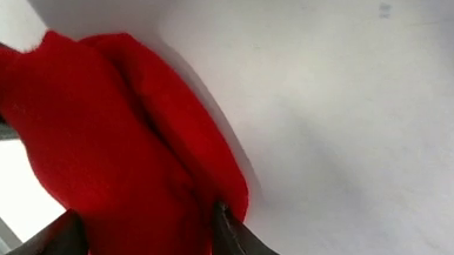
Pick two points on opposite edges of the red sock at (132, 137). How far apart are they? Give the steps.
Actual size ≈ 4.9 cm
Opposite edges: (51, 193), (194, 96)
Apparent size = √((194 − 51)² + (193 − 96)²) = 173 px
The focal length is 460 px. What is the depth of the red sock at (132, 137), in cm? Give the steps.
Distance = focal length × actual size / apparent size = 460 × 4.9 / 173 = 13.0 cm
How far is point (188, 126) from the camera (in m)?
0.13
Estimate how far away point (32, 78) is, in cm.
11.4
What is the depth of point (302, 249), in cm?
14.6
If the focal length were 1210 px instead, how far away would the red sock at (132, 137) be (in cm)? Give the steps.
Distance = focal length × actual size / apparent size = 1210 × 4.9 / 173 = 34.3 cm
